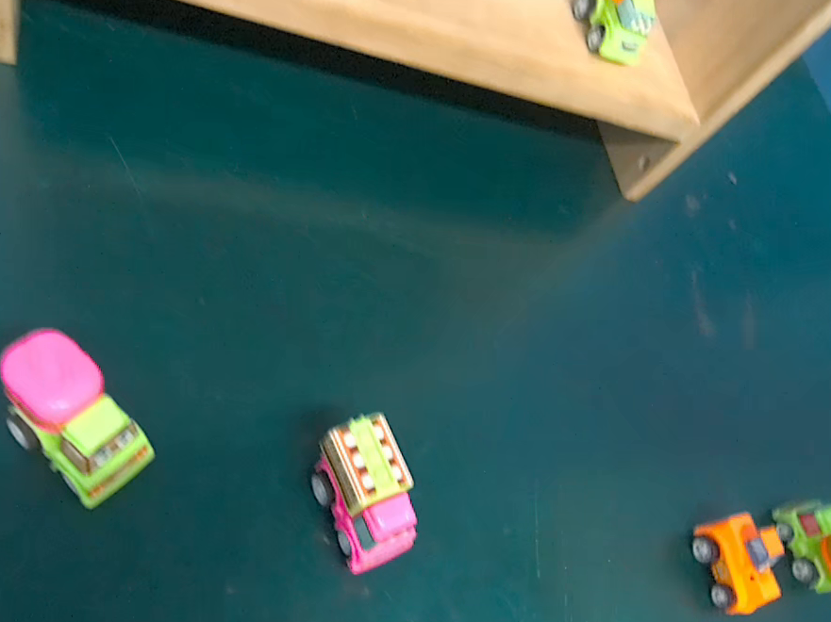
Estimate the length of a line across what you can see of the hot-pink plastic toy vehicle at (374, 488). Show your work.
True span ≈ 3.6 cm
Opposite edges: (328, 509), (408, 473)
Apparent span = sqrt((408 - 328)^2 + (509 - 473)^2) = 88 px
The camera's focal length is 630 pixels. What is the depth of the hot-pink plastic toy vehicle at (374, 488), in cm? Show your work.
Depth = focal length * true span / apparent span = 630 * 3.6 / 88 = 25.8 cm
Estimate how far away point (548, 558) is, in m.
0.298
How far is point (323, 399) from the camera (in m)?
0.279
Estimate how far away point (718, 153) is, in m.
0.521
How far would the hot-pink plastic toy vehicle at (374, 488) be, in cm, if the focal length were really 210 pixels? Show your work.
Depth = focal length * true span / apparent span = 210 * 3.6 / 88 = 8.6 cm
